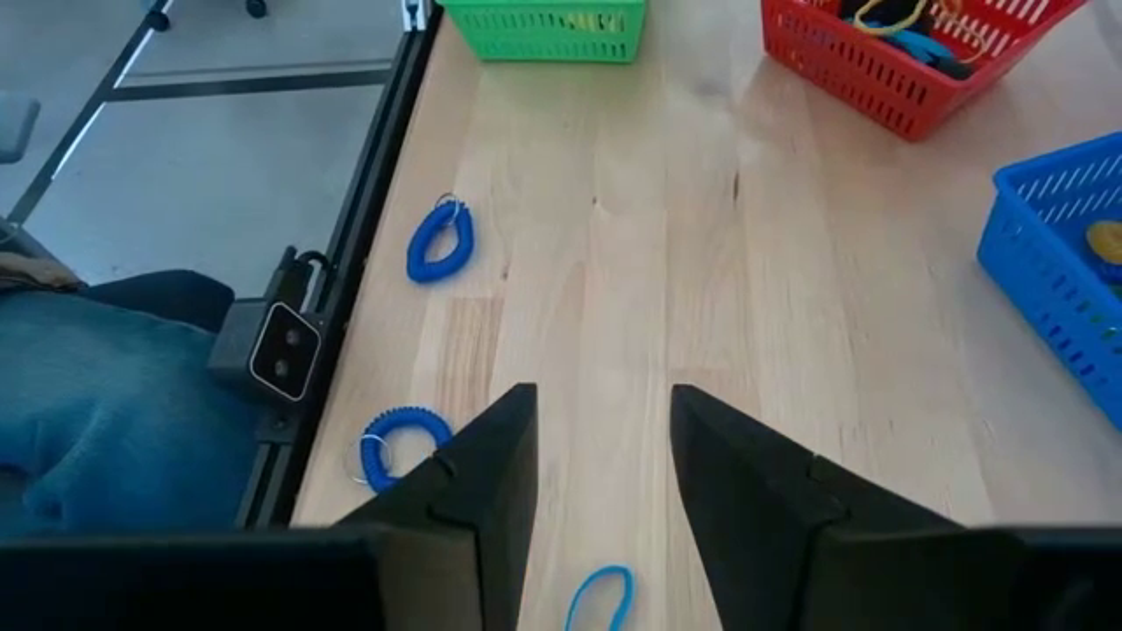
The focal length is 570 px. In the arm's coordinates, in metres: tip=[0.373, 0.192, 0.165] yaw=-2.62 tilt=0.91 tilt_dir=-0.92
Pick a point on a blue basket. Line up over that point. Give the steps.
Blue basket: pixel (1058, 190)
Going straight down, the gripper lands at: (645, 548)
Gap right in the picture ≈ 0.216 m
Gap up in the picture ≈ 0.156 m
Picture right, in the arm's axes = (cos(yaw), sin(yaw)) = (cos(-2.62), sin(-2.62)) = (-0.867, -0.498)
Picture up, in the arm's axes = (-sin(yaw), cos(yaw)) = (0.498, -0.867)
Move = gap right · picture right + gap up · picture up = 0.216 · (-0.867, -0.498) + 0.156 · (0.498, -0.867) = (-0.110, -0.243) m
Goal = tip + move = (0.373, 0.192) + (-0.110, -0.243) = (0.263, -0.051) m
Distance to move = √((-0.110)² + (-0.243)²) = 0.267 m
Lined up to begin with (within 0.02 m)? 0.267 ≥ 0.02, so no
